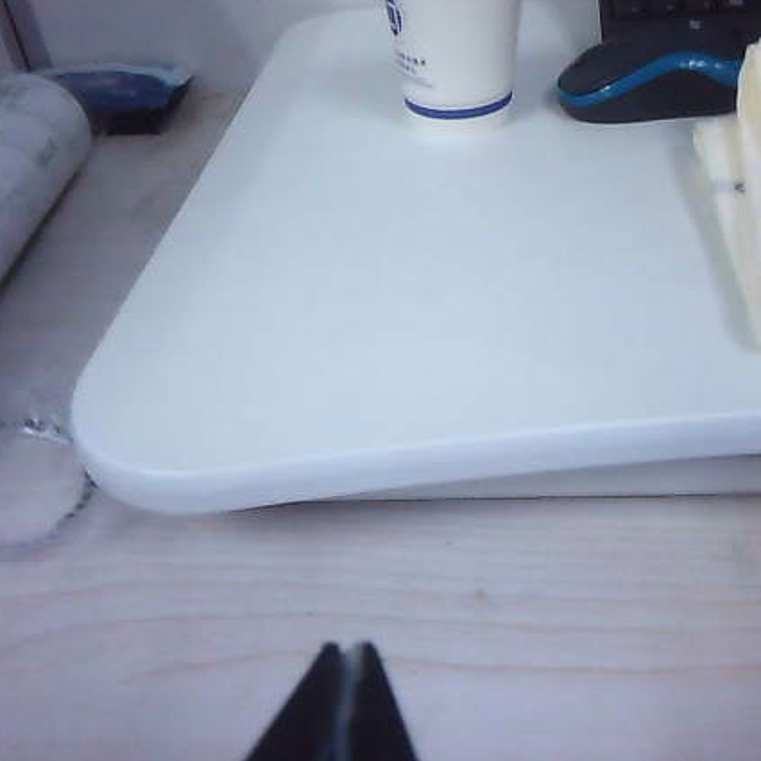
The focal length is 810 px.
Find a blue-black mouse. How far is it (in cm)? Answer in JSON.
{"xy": [661, 68], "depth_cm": 38.4}
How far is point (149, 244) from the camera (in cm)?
44.2
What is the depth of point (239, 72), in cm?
63.1
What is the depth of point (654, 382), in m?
0.25
